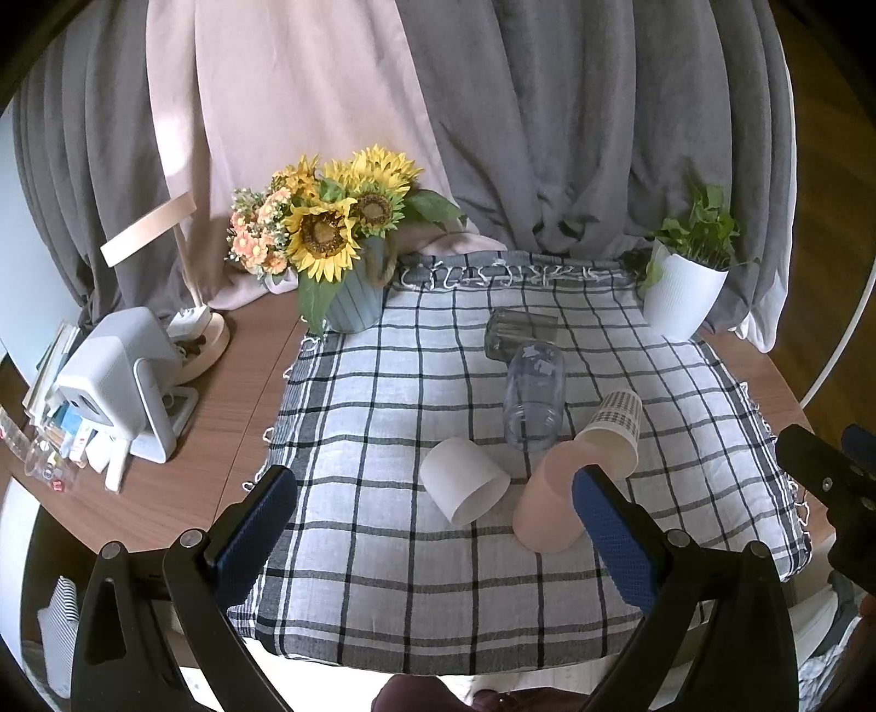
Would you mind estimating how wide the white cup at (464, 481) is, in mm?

67 mm

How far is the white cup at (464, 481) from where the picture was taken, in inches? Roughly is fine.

11 in

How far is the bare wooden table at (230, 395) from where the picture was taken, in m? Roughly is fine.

0.45 m

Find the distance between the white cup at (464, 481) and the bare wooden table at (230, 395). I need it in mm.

386 mm

